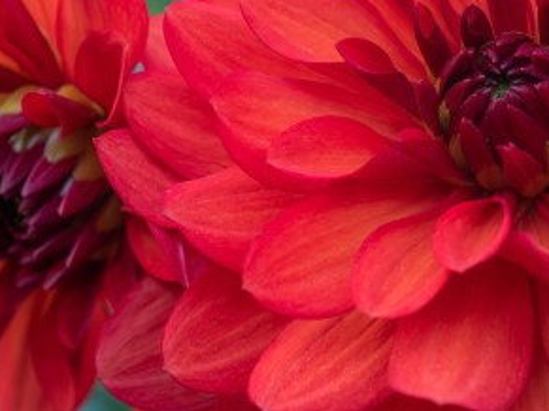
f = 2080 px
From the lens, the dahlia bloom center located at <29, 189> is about 30.4 centimeters away.
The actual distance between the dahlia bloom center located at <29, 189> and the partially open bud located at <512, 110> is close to 7.2 centimeters.
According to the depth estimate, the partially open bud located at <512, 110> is 29.6 centimeters from the camera.
